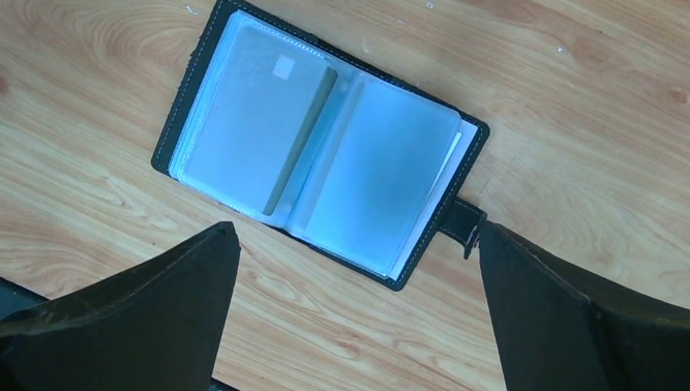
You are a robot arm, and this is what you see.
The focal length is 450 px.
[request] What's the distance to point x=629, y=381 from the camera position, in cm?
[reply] 6.5 centimeters
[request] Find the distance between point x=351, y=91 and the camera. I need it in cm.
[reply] 22.5 centimeters
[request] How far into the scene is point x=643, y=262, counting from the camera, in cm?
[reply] 23.3 centimeters
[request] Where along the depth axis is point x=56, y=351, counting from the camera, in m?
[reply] 0.064 meters
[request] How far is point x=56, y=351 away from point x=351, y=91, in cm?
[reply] 18.3 centimeters
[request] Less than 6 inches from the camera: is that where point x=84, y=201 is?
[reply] no
